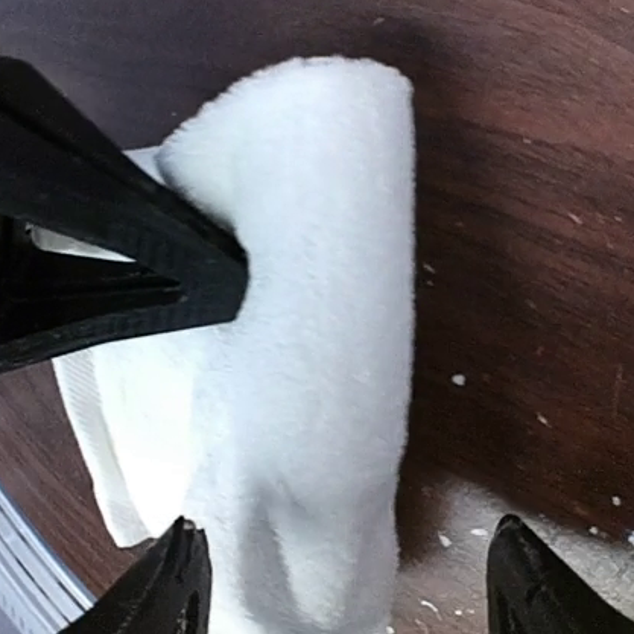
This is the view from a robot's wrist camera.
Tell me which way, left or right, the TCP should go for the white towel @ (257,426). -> left
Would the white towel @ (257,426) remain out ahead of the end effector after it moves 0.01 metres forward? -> Yes
